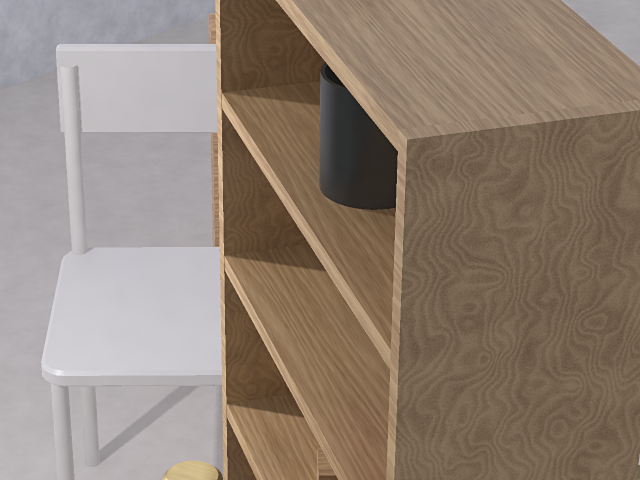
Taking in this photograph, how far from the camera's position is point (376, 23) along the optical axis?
119.3 centimetres

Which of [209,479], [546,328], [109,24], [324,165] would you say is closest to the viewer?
[546,328]

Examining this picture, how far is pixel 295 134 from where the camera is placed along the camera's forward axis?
4.579ft

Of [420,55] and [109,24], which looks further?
[109,24]

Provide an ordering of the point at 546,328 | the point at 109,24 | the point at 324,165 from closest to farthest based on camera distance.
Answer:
the point at 546,328 → the point at 324,165 → the point at 109,24

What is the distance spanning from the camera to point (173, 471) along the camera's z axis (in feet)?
5.161

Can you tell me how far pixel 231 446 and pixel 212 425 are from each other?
75.71 inches

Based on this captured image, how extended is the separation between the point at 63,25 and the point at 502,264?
409.0 centimetres

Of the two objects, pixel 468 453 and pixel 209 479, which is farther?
pixel 209 479

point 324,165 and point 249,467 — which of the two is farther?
point 249,467

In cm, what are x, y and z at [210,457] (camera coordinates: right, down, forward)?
(-21.0, 41.7, 344.8)

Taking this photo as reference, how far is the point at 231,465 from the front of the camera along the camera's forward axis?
5.389 ft

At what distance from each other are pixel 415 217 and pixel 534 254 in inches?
3.43

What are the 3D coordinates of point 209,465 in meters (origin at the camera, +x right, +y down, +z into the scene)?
(-0.097, 0.198, 1.581)

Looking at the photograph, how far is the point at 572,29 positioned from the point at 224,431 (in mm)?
600

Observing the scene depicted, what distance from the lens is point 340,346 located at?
1.410 m

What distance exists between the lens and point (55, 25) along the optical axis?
16.505 feet

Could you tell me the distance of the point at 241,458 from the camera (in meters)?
1.642

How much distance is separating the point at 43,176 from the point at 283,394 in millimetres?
2963

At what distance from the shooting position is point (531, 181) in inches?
42.27

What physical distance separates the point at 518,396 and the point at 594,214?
0.432 ft

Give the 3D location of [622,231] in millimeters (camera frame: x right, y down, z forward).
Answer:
(187, -5, 1112)

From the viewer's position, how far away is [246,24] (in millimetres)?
1443
